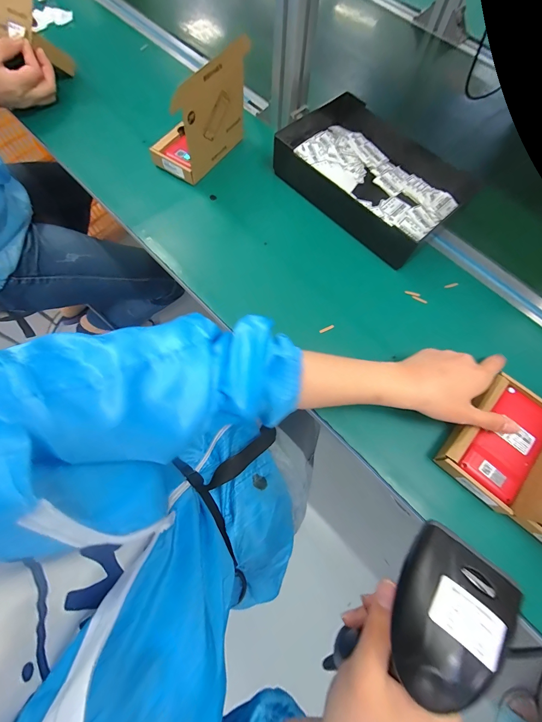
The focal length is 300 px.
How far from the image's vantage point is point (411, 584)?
19.3 centimetres

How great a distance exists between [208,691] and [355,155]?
61.5cm

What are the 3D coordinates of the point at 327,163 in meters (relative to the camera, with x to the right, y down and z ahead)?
(0.085, -0.296, 0.455)

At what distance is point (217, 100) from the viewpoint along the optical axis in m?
0.40

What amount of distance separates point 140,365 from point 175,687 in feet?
0.66

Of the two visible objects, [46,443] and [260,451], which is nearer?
[46,443]

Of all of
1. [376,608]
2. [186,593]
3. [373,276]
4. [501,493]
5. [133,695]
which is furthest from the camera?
[373,276]

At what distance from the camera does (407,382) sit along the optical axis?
0.960 feet

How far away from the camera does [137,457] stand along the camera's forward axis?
225 millimetres

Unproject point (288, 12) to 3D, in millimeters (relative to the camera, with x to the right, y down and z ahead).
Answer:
(21, -416, 363)

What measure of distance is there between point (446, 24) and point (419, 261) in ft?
1.75

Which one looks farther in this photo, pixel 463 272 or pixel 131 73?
pixel 131 73

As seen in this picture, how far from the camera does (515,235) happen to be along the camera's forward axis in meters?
0.63

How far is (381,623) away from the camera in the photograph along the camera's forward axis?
7.80 inches

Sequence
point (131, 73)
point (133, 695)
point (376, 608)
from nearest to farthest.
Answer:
1. point (133, 695)
2. point (376, 608)
3. point (131, 73)

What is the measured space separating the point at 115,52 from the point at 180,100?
37.4 cm

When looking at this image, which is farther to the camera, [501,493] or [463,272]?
[463,272]

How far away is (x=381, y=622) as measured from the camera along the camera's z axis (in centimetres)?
19.8

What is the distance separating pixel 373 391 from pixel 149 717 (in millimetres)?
263

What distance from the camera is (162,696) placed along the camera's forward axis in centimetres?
17.6

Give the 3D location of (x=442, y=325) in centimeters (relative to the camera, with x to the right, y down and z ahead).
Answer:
(22.5, -4.7, 39.9)

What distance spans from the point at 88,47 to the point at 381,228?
0.67 meters

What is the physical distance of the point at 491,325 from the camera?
0.40 meters
